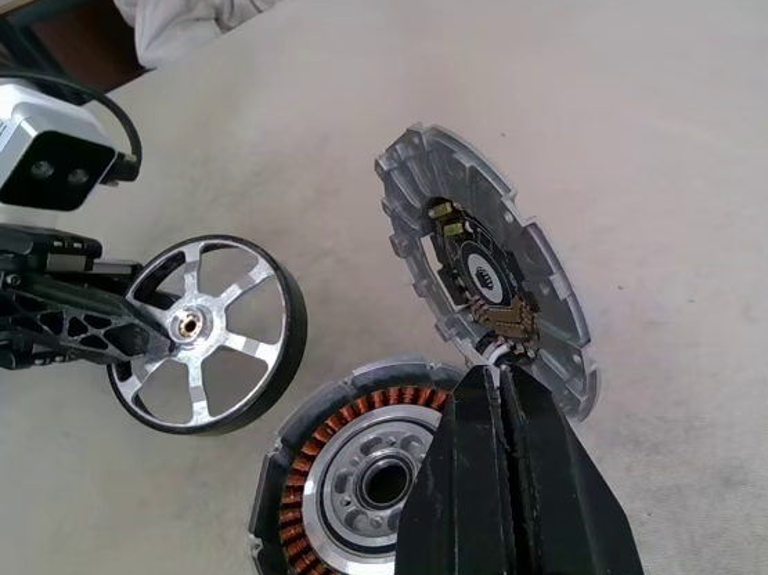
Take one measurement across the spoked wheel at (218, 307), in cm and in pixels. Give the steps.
Physical span ≈ 7.4 cm
Edges: (188, 433), (235, 238)
Apparent span = √((235 - 188)² + (433 - 238)²) = 201 px
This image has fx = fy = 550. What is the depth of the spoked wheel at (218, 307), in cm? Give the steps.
Depth = focal length · physical span / apparent span = 550 · 7.4 / 201 = 20.2 cm
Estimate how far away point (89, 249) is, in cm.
21.1
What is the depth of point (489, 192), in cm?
10.3
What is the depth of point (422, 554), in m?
0.06
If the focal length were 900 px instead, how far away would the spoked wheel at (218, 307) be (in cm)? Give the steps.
Depth = focal length · physical span / apparent span = 900 · 7.4 / 201 = 33.1 cm
